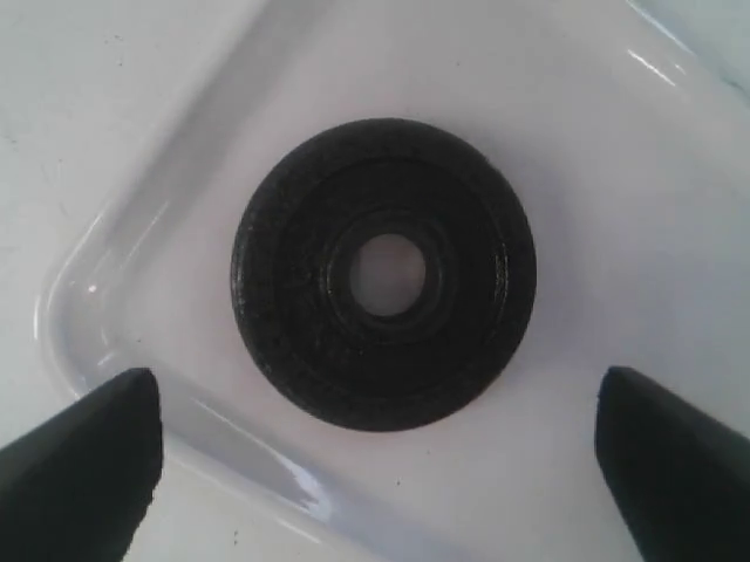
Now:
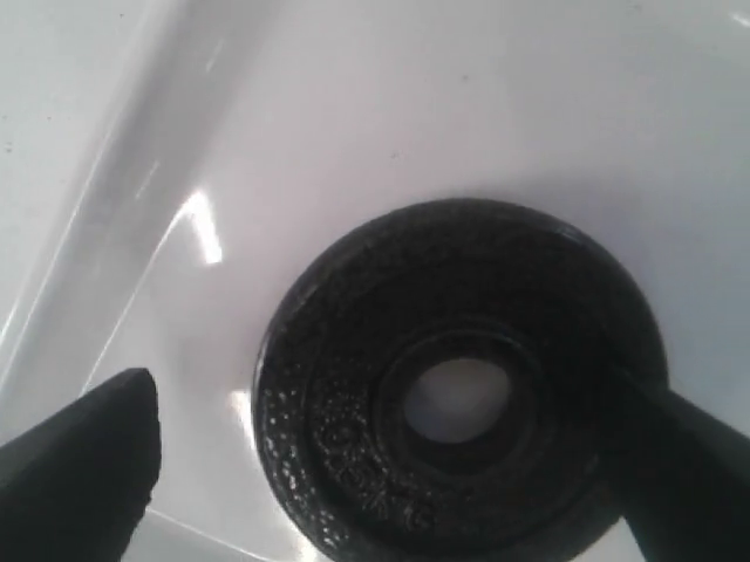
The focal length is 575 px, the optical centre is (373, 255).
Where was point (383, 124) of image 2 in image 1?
[404, 89]
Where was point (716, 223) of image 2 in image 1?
[620, 191]
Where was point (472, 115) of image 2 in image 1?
[466, 93]
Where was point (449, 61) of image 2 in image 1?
[453, 53]
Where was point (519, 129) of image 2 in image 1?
[496, 107]
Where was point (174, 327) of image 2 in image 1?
[226, 223]
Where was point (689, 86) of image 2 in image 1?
[605, 95]
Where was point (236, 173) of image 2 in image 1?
[292, 109]
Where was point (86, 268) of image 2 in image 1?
[164, 165]
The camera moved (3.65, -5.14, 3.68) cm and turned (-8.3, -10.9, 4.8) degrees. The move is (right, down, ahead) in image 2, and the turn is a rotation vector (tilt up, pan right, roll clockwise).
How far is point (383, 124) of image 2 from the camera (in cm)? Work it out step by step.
Match in image 1: (404, 89)
Lens distortion: small
With the camera's turn undone = (404, 89) rotated by (8.3, 10.9, -4.8) degrees = (502, -19)
Shift in y = -19 - 124 = -143 px
Pixels from centre = -19 - 255 = -274 px
Depth = (focal length × move down - pixels from centre × move ahead) / shift = (575 × (-5.14) - (-274) × 3.68) / (-143) = (-2955.5 - (-1008.32)) / (-143) = -1947.18 / (-143) = 13.6 cm
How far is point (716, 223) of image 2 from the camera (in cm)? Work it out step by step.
Match in image 1: (620, 191)
Lens distortion: small
With the camera's turn undone = (620, 191) rotated by (8.3, 10.9, -4.8) degrees = (763, 64)
Shift in y = 64 - 223 = -159 px
Pixels from centre = 64 - 255 = -191 px
Depth = (focal length × move down - pixels from centre × move ahead) / shift = (575 × (-5.14) - (-191) × 3.68) / (-159) = (-2955.5 - (-702.88)) / (-159) = -2252.62 / (-159) = 14.2 cm
